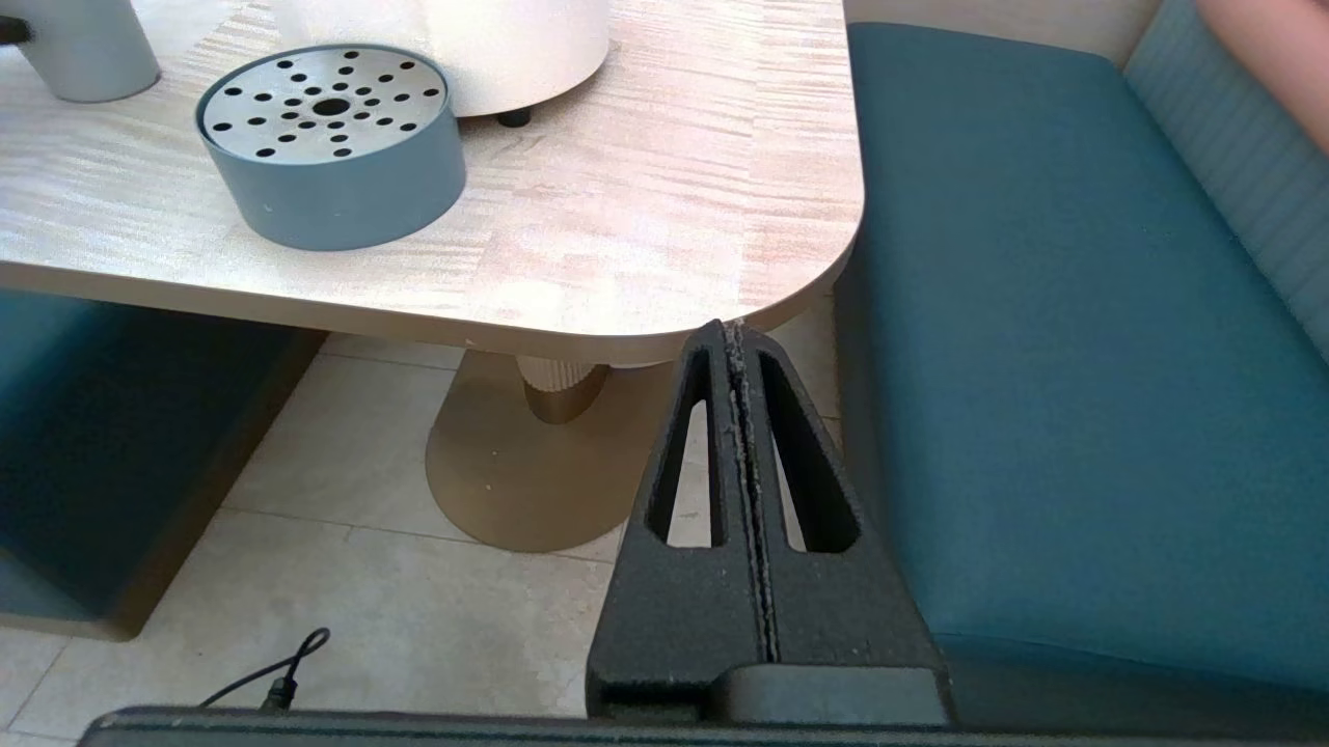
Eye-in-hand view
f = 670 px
(1) Which is farther from the spot the photo was taken from, the drip tray or the blue seat? Format: JSON
Solution: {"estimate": "blue seat"}
(2) Jaw opening for the drip tray, in m? Format: JSON
Solution: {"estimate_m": 0.112}
(3) Let me check the distance from the blue seat to the drip tray. Answer in m. Format: JSON
Solution: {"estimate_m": 0.654}
